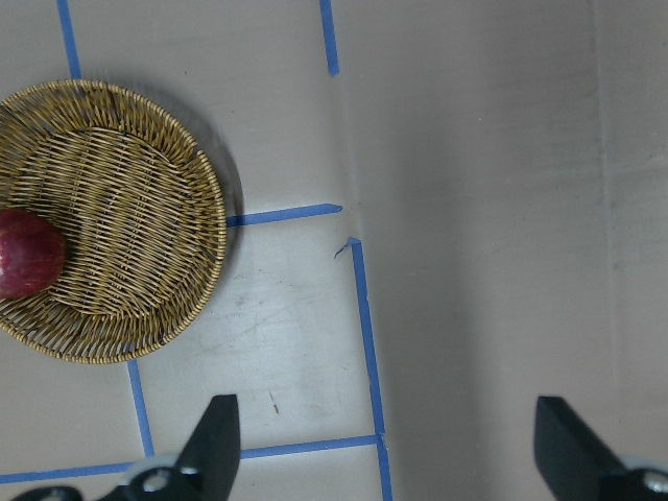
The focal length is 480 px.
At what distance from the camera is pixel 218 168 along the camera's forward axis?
456mm

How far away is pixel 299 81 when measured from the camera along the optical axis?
1.459ft

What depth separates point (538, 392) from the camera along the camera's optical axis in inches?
18.71

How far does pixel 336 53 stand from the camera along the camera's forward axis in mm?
441

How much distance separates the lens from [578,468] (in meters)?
0.118

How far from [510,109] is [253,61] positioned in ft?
0.791

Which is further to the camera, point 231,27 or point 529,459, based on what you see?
point 529,459

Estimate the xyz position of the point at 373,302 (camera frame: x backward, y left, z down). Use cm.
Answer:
(-46.8, -3.3, 5.1)

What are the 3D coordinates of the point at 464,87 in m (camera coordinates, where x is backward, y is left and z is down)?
(-0.442, -0.116, -0.149)

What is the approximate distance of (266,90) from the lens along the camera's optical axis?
0.446 meters

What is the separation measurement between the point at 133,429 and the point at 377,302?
0.279m

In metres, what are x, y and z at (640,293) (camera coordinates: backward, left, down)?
(-0.462, -0.290, 0.042)

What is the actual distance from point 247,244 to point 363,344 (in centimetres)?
14.9

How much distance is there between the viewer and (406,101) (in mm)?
445

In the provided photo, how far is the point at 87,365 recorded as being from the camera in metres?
0.481

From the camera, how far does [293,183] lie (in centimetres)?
45.6

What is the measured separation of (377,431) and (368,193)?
237 mm

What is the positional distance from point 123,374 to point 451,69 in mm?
431

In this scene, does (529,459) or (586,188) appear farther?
(529,459)

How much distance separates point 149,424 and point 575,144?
1.624 ft
